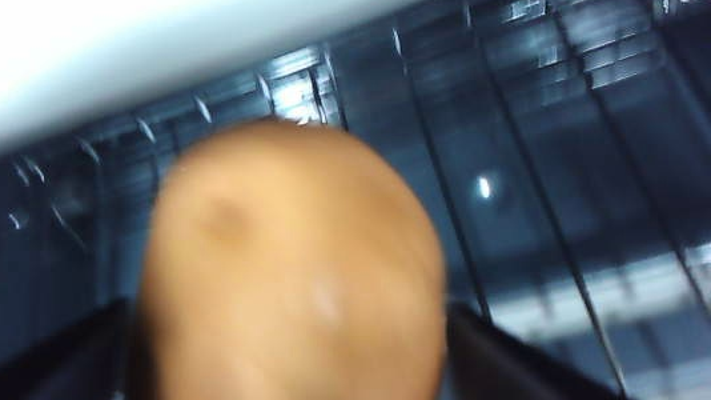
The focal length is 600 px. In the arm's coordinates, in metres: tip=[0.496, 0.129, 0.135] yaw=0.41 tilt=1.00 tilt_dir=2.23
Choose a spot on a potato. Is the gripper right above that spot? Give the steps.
Potato: at (292, 324)
Spot straight below the gripper: (295, 311)
Gap right in the image: about 0.012 m
Gap up in the image: about -0.017 m
Image right, in the arm's axes = (cos(yaw), sin(yaw)) = (cos(0.41), sin(0.41)) = (0.917, 0.399)
Image up, in the arm's axes = (-sin(yaw), cos(yaw)) = (-0.399, 0.917)
Move = gap right * image right + gap up * image up = 0.012 * (0.917, 0.399) + (-0.017) * (-0.399, 0.917) = (0.018, -0.011) m
Goal = tip + move = (0.496, 0.129) + (0.018, -0.011) = (0.514, 0.118) m
Distance to move = sqrt(0.018^2 + (-0.011)^2) = 0.021 m
Lined up (within 0.02 m)? 0.021 >= 0.02, so no
